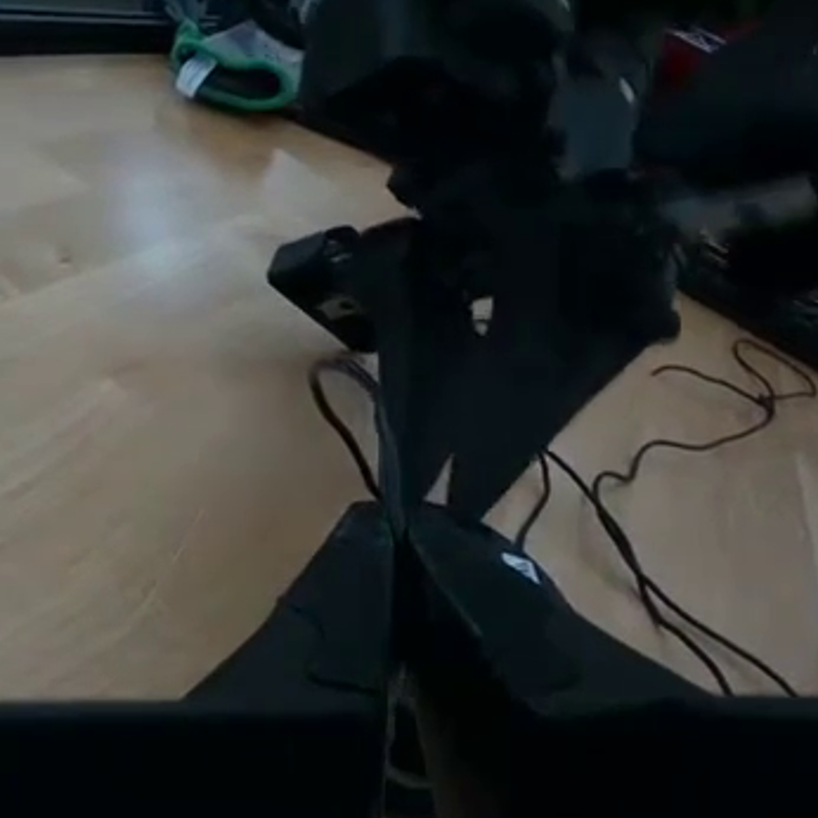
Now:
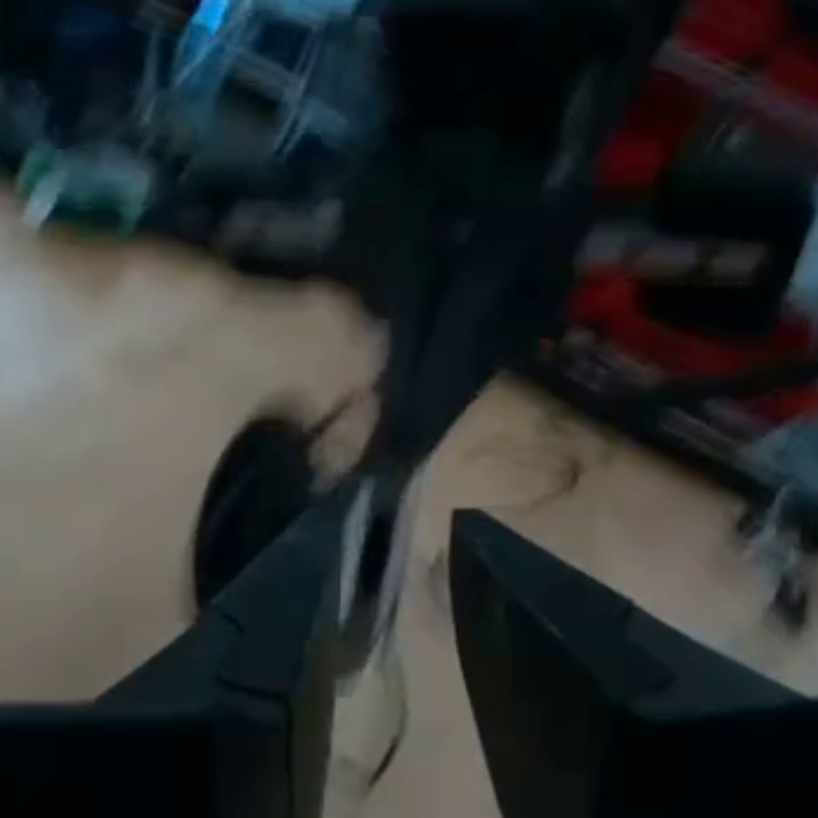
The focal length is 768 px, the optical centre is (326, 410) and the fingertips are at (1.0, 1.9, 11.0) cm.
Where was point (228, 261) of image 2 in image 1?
[373, 153]
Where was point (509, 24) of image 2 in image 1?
out of view
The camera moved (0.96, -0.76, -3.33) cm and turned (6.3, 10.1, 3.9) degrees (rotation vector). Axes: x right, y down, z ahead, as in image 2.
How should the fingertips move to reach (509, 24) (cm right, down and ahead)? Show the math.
Match in image 1: out of view, so can't triangulate
Depth ≈ 19.8 cm
Right of the camera = (x - centre x) · depth / focal length = (509 - 326) · 19.8 / 768 = 4.7 cm
Down from the camera = (y - centre y) · depth / focal length = (24 - 410) · 19.8 / 768 = -10.0 cm
Offset = (right, down, depth) - fingertips = (4.7, -10.0, 19.8) - (1.0, 1.9, 11.0) = (3.7, -11.9, 8.8) cm
Between the fingers? no
